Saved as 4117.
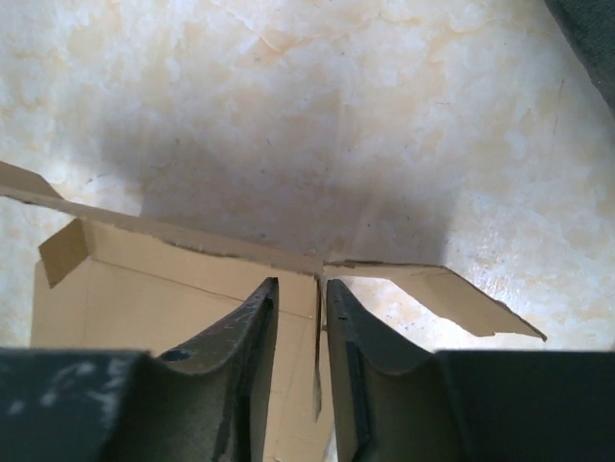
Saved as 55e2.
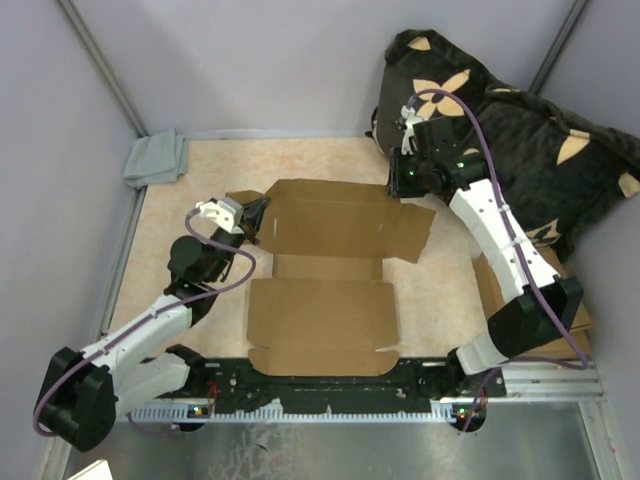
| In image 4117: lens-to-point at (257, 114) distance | 0.38 m. |
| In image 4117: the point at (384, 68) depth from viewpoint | 0.35 m. |
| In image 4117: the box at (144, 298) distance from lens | 0.44 m. |
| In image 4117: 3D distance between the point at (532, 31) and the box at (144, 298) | 0.47 m. |
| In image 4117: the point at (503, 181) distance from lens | 0.34 m. |
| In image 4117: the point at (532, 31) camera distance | 0.31 m. |
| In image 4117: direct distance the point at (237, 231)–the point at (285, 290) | 0.08 m. |
